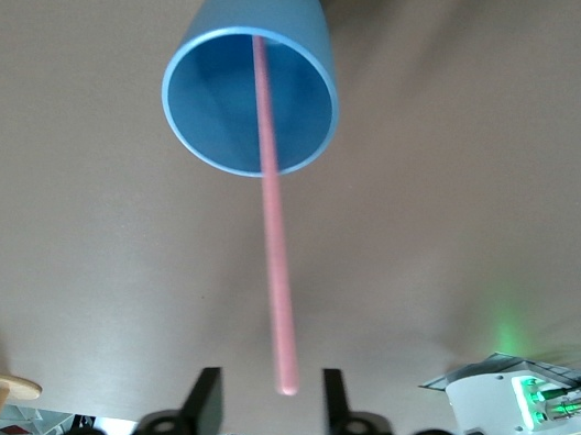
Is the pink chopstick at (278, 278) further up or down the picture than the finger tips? up
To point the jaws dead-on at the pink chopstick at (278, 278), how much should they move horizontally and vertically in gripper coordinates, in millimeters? 2 right, then 43 up
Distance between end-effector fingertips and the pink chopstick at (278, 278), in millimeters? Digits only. 44
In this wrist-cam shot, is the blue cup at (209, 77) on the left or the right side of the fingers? left
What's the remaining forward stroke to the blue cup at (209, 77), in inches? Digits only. 3.2
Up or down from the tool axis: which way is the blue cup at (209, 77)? up
